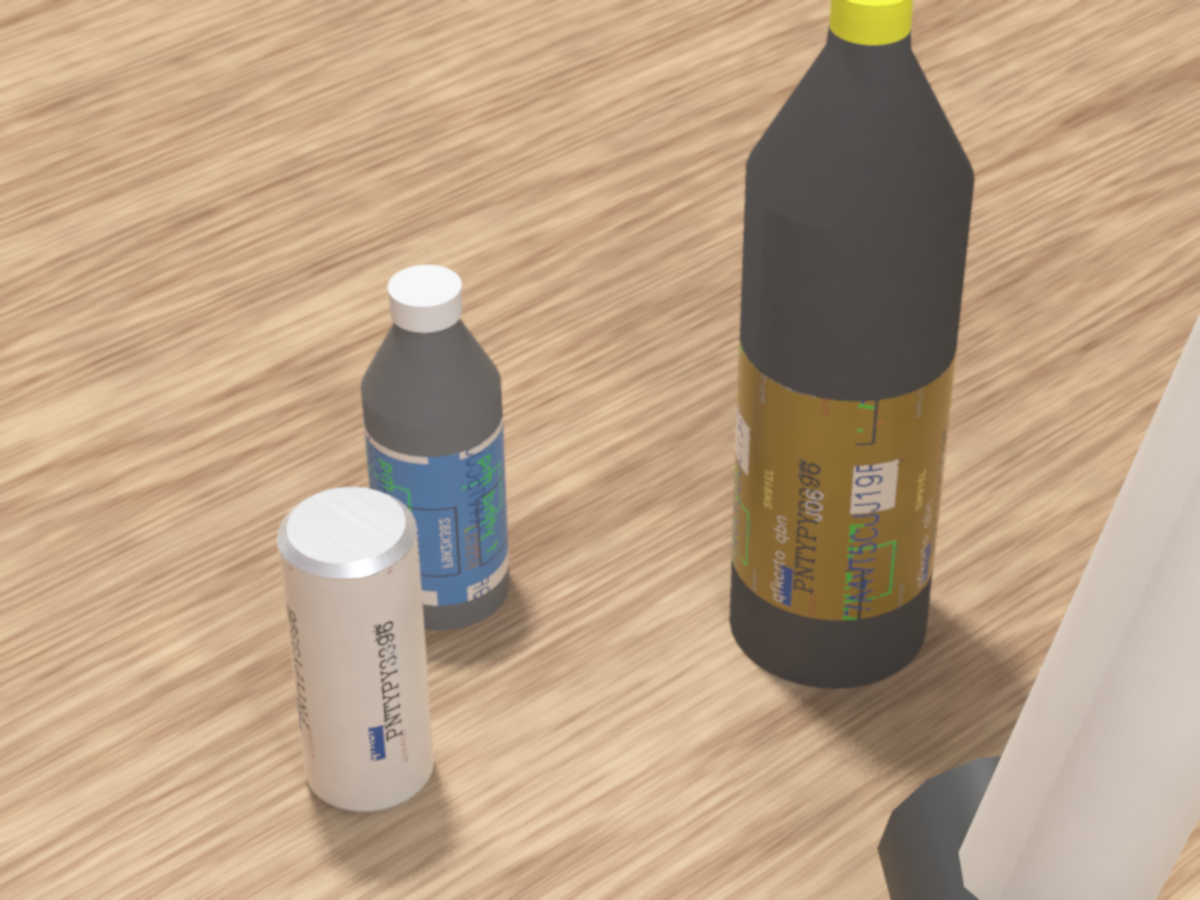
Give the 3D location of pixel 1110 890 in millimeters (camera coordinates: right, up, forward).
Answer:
(140, -121, 636)

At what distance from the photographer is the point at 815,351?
897 mm

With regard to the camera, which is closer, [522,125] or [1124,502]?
[1124,502]

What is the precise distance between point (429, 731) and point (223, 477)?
0.758ft

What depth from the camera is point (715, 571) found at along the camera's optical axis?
1.06 meters

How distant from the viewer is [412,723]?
0.93 metres

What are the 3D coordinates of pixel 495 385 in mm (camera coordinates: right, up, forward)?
(-44, 27, 980)

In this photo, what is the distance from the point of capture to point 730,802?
0.95 meters

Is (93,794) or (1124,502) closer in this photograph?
(1124,502)

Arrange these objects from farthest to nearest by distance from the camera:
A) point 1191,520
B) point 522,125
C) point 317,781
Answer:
point 522,125
point 317,781
point 1191,520

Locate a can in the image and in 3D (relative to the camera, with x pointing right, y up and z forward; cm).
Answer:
[357,647], at (-9.3, -7.5, 88.7)

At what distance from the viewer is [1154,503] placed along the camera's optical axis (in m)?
0.58

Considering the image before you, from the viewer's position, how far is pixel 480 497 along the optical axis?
1.00m

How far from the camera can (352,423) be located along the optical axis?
115.4 cm

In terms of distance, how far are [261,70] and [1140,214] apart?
0.54 metres

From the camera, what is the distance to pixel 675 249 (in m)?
1.28

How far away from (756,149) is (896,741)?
26.1 centimetres

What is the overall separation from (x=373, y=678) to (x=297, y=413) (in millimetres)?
290
